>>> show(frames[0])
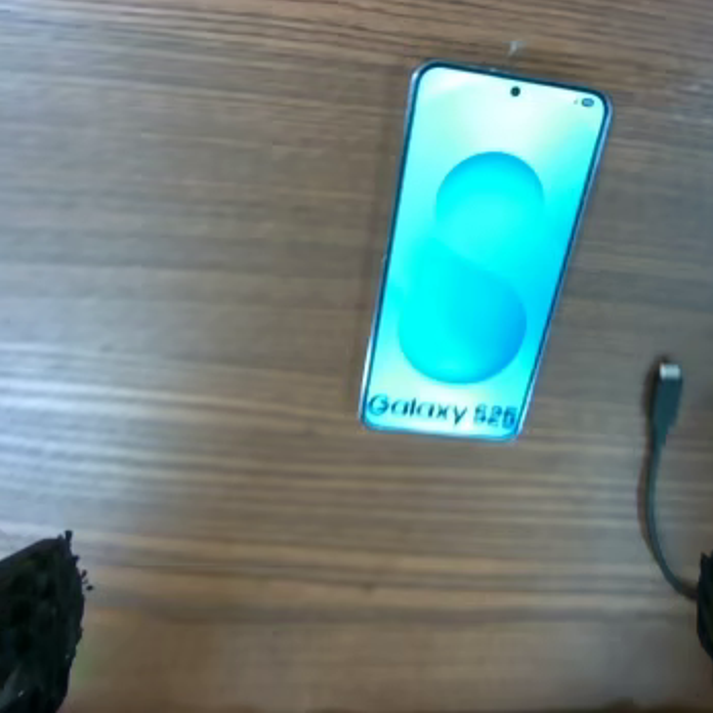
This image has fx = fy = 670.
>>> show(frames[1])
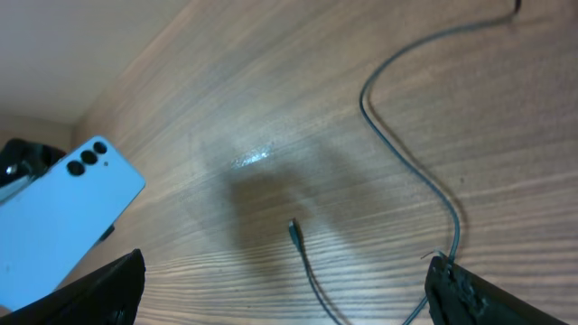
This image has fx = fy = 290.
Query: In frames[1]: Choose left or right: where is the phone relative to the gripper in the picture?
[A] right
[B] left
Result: [B] left
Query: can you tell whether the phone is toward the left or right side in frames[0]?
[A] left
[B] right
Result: [B] right
